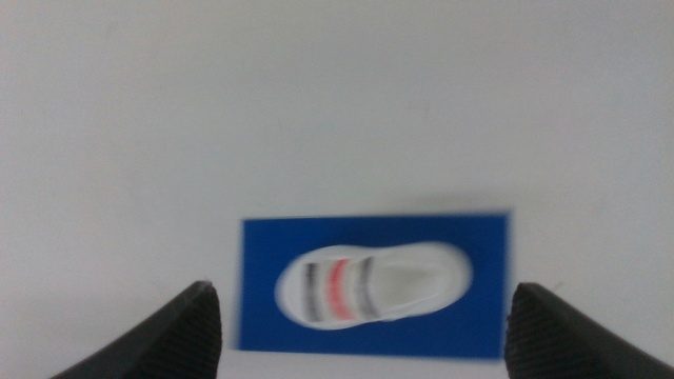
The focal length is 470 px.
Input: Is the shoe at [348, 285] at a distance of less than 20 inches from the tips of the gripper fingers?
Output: yes
